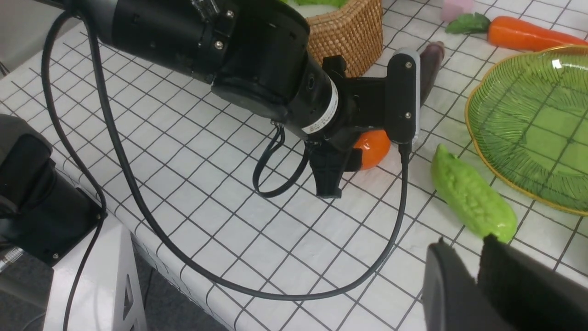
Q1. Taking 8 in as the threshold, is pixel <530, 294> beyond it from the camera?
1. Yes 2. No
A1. 2

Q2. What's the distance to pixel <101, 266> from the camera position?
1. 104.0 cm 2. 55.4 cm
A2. 2

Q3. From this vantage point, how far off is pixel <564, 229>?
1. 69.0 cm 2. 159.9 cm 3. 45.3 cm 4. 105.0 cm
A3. 3

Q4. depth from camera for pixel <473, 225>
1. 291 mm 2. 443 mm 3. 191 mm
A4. 2

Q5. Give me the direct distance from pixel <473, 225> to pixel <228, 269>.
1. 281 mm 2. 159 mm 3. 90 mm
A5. 1

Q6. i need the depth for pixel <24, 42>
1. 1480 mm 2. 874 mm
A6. 2

